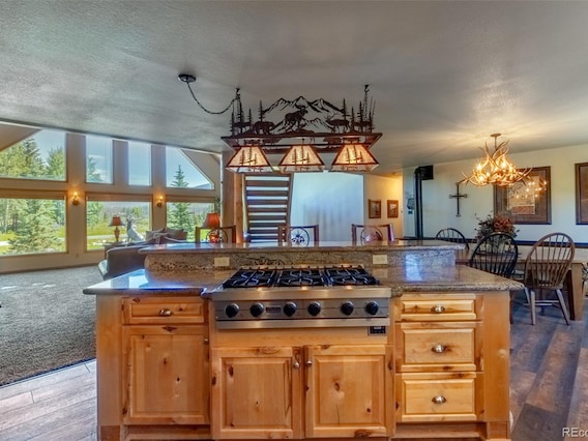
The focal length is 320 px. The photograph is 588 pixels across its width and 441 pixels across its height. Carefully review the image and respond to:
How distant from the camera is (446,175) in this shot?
652cm

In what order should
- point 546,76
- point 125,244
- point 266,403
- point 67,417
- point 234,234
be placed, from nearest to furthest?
point 266,403 < point 67,417 < point 546,76 < point 234,234 < point 125,244

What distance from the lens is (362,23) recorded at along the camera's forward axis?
70.8 inches

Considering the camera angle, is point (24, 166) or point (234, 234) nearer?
point (234, 234)

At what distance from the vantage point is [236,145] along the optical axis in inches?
103

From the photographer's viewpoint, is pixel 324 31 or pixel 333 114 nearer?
pixel 324 31

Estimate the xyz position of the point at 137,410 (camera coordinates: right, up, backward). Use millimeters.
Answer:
(-885, -1074, -1797)

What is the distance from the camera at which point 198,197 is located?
10.7 meters

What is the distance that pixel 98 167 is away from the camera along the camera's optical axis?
878cm

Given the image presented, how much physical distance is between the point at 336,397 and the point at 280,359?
37cm

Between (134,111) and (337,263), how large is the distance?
2616mm

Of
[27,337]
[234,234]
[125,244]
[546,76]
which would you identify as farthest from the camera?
[125,244]

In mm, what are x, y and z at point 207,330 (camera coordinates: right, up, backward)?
(-484, -619, -1778)

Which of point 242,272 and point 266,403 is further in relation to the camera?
point 242,272

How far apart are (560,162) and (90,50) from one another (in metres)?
6.53

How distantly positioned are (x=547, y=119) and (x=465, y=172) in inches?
105

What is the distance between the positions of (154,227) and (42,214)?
267cm

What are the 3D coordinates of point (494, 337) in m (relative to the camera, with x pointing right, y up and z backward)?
(1.13, -0.66, -1.76)

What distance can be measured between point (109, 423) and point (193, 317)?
0.76 m

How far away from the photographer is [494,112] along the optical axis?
333 cm

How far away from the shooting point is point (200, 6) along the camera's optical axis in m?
1.66

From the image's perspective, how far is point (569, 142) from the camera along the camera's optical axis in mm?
4783

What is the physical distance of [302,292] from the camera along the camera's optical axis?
5.40 feet
